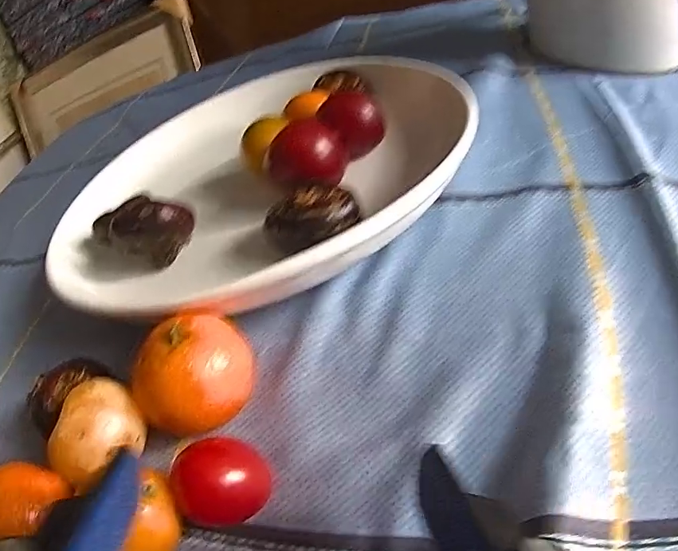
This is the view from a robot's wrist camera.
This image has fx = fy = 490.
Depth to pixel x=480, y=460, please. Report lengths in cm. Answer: The camera is 14 cm from pixel x=480, y=460.
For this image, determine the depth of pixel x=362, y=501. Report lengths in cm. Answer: Roughly 14 cm from the viewpoint.
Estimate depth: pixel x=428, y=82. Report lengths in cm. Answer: The camera is 28 cm from pixel x=428, y=82.
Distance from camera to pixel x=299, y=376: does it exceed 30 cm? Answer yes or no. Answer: No
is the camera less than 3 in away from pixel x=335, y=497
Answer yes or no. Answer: No
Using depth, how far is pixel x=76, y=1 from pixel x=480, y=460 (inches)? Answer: It comes to 61 in.
